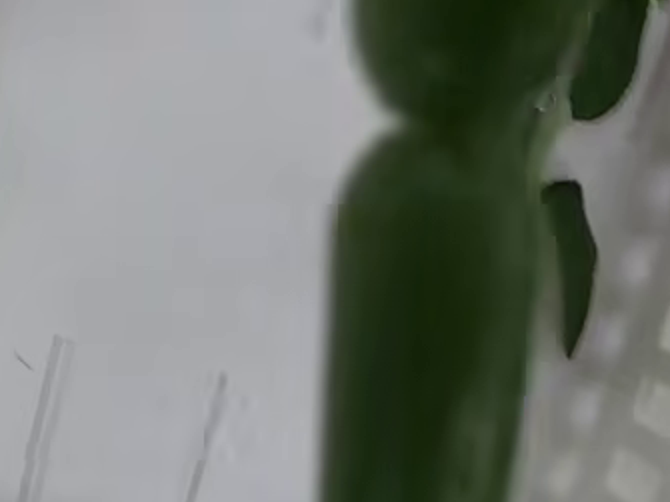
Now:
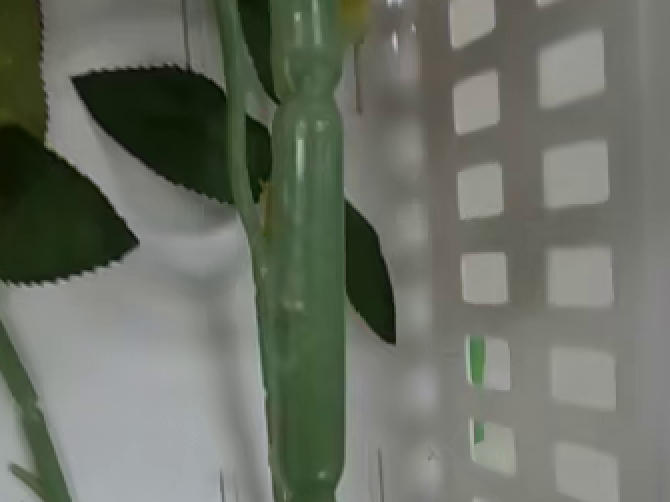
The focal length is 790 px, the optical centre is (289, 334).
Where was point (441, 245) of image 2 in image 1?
[657, 287]
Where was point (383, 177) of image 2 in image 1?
[628, 207]
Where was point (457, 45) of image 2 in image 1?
out of view
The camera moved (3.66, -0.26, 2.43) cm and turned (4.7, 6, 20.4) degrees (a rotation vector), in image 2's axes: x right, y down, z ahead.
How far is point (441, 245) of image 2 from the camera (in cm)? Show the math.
In image 1: (657, 287)
Lens distortion: small
Without the rotation = (657, 287) rotated by (-4.7, -6, -20.4) degrees = (534, 246)
Parallax in x = 534 - 441 = 93 px
Pixels from centre = 534 - 289 = 245 px
Depth = (focal length · move right - pixels from centre · move ahead) / parallax = (790 · 3.66 - 245 · 2.43) / 93 = (2891.4 - 595.35) / 93 = 2296.05 / 93 = 24.7 cm
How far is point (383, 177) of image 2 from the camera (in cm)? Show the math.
In image 1: (628, 207)
Lens distortion: small
Without the rotation = (628, 207) rotated by (-4.7, -6, -20.4) degrees = (481, 184)
Parallax in x = 481 - 383 = 98 px
Pixels from centre = 481 - 289 = 192 px
Depth = (focal length · move right - pixels from centre · move ahead) / parallax = (790 · 3.66 - 192 · 2.43) / 98 = (2891.4 - 466.56) / 98 = 2424.84 / 98 = 24.7 cm
